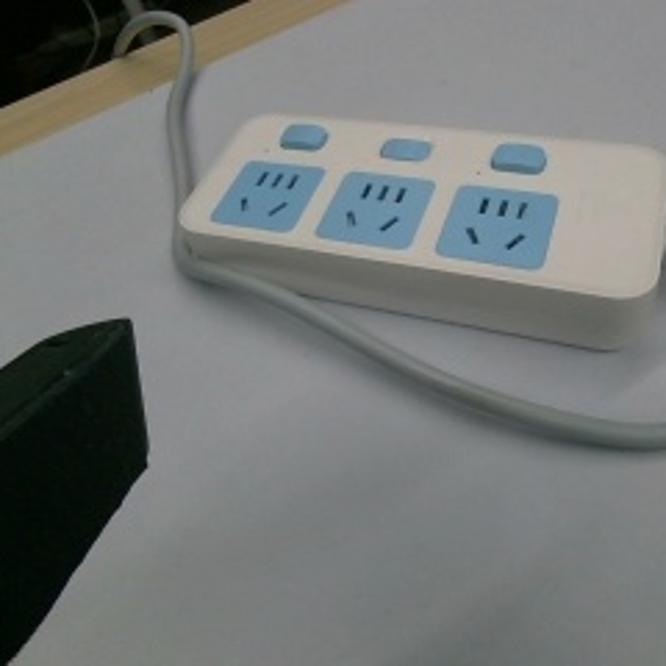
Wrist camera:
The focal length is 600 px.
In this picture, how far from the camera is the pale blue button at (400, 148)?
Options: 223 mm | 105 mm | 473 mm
223 mm
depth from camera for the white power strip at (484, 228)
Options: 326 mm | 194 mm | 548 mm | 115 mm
194 mm
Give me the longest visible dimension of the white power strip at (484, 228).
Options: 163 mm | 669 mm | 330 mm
163 mm
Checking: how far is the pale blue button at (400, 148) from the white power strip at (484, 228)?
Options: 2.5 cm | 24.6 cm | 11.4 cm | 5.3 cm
5.3 cm
